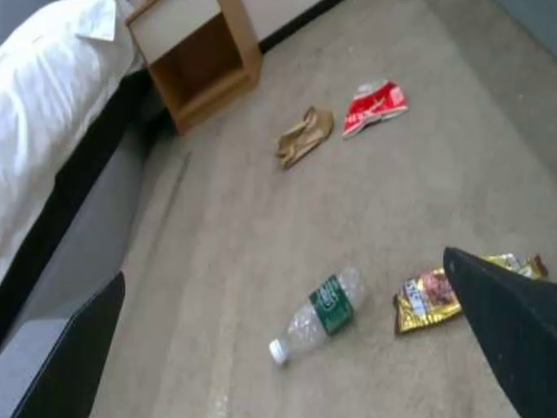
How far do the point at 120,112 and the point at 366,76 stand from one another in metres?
0.97

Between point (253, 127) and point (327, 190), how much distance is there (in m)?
0.57

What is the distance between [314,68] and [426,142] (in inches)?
28.31

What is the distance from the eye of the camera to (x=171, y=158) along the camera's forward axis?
66.84 inches

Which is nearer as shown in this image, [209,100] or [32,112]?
[32,112]

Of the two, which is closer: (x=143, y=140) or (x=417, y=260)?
(x=417, y=260)

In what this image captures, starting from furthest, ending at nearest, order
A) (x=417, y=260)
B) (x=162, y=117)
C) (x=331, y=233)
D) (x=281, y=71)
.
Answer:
(x=162, y=117) > (x=281, y=71) > (x=331, y=233) > (x=417, y=260)

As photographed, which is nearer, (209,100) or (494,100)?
(494,100)

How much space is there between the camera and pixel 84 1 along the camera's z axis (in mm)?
1391

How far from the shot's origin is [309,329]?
67.3 centimetres

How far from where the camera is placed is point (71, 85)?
124.5 centimetres

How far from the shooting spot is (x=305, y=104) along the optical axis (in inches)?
53.26

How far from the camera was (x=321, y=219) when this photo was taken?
0.91 m

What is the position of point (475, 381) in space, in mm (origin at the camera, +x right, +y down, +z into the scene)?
(251, 166, 525)

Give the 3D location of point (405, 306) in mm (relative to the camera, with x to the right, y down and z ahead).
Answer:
(197, 114, 636)

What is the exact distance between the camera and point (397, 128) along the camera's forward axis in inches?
38.79

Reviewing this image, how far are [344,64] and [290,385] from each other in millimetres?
969

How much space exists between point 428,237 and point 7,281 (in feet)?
3.12

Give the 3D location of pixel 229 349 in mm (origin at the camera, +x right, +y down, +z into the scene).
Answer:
(-98, 208, 789)

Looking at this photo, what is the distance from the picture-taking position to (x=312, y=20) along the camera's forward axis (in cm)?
190.9

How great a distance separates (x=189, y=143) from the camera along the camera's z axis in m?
1.70

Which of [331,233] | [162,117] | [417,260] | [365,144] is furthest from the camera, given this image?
[162,117]

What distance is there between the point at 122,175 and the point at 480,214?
122.6 cm
